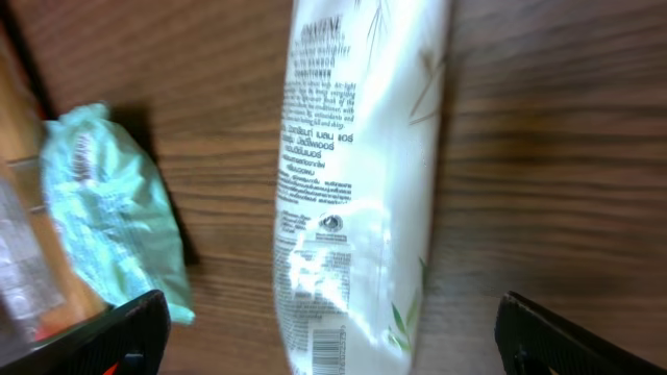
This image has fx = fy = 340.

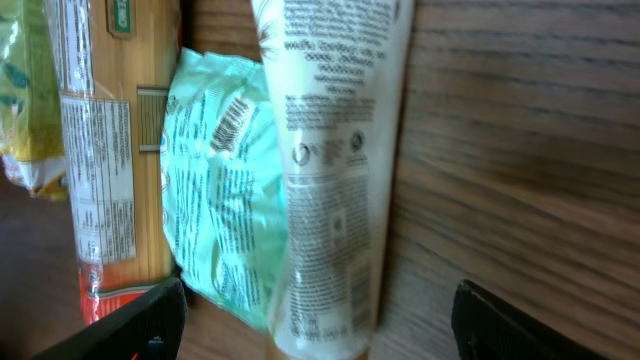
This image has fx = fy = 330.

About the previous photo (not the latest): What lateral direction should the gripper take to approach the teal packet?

Left.

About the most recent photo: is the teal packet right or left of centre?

Left.

